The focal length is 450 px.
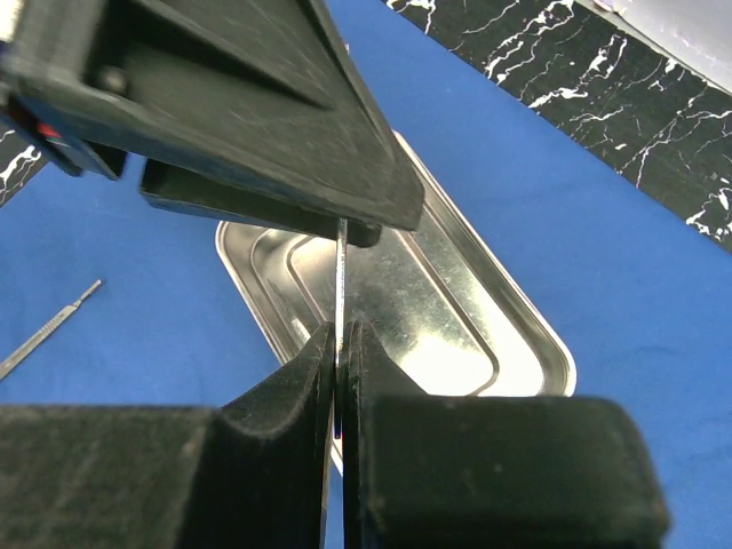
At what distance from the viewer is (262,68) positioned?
9.9cm

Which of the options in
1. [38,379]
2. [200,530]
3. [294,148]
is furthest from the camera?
[38,379]

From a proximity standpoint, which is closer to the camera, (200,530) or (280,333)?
(200,530)

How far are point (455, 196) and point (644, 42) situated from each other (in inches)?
8.34

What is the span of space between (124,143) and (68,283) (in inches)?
14.02

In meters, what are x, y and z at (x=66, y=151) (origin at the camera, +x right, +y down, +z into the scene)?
(-0.074, -0.031, 0.110)

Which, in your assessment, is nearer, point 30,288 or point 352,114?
point 352,114

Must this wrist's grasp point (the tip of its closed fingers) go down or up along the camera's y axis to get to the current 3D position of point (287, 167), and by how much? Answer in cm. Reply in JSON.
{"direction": "up", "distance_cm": 4.2}

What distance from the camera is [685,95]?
0.357 meters

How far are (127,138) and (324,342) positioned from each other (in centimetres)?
6.4

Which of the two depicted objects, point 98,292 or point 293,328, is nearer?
point 293,328

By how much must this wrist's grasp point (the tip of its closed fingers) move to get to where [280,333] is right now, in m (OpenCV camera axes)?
(-0.055, 0.023, 0.179)

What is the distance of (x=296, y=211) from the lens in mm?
144

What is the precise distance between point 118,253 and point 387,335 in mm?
242

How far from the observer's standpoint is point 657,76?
14.35 inches

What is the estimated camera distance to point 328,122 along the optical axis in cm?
10.9

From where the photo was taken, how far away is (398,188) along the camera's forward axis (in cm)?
11.7

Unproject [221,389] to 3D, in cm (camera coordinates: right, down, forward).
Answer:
(-11.1, 8.4, 34.1)

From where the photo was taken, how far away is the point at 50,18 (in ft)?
0.252

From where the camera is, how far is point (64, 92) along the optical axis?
78 mm

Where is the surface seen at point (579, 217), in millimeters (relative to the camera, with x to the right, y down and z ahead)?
(160, -46, 338)

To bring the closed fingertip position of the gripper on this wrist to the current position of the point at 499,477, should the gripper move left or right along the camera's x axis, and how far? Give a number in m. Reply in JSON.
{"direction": "right", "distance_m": 0.017}

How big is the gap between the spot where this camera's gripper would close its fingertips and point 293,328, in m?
0.203

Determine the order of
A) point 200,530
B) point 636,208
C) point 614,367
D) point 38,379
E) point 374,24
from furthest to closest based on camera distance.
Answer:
1. point 374,24
2. point 38,379
3. point 636,208
4. point 614,367
5. point 200,530

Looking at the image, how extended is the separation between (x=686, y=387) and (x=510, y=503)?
342 millimetres

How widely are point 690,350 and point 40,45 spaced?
1.207 ft

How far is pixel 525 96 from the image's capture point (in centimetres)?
37.5
